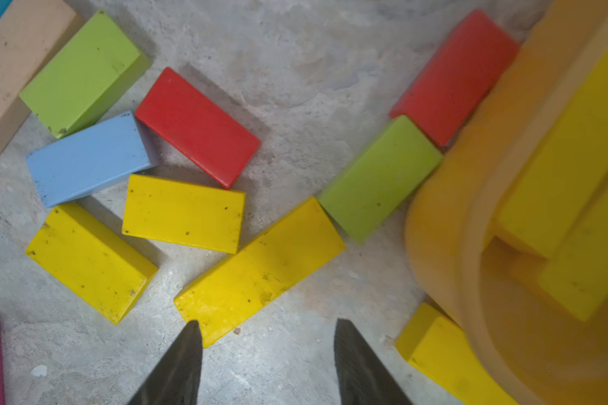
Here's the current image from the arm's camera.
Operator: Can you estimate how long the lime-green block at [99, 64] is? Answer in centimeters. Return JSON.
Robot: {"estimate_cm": 6.0}
